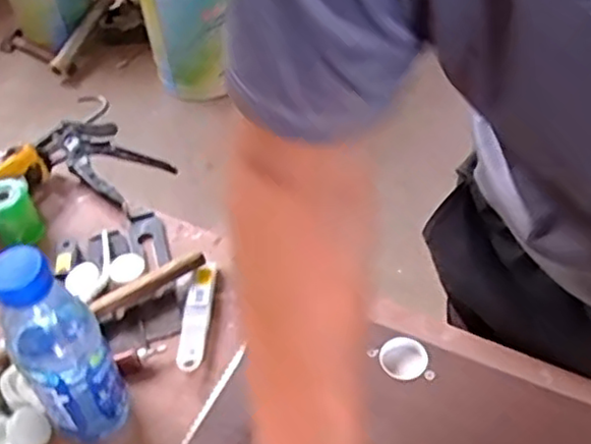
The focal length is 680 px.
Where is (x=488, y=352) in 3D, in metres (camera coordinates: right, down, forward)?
(0.177, 0.120, 0.625)

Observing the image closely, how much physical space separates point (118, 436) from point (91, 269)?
0.604 ft

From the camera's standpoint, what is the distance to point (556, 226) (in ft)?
1.312

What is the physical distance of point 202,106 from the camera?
223.4cm

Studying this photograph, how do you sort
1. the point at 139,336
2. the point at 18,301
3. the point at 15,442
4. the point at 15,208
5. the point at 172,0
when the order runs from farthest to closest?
the point at 172,0
the point at 15,208
the point at 139,336
the point at 15,442
the point at 18,301

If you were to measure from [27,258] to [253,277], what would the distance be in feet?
0.550

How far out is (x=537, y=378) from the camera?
23.85 inches

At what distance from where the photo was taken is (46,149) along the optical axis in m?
0.833

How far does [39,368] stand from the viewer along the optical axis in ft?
1.652

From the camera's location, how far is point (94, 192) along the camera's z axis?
0.812 m

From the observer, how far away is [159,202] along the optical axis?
192.2 centimetres

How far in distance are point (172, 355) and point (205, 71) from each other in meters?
1.676

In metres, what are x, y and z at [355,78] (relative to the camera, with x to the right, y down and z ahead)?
(0.028, -0.067, 0.319)

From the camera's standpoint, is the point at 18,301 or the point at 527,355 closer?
the point at 18,301

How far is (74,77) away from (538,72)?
91.63 inches

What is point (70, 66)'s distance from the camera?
238.0cm

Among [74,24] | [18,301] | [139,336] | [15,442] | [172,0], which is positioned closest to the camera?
[18,301]

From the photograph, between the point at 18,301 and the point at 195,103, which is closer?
the point at 18,301

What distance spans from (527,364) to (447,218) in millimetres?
149

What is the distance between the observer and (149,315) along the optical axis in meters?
0.692

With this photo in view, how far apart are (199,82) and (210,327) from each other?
1.646 meters

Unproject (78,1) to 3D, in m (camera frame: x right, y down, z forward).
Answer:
(-0.764, -0.777, 2.414)
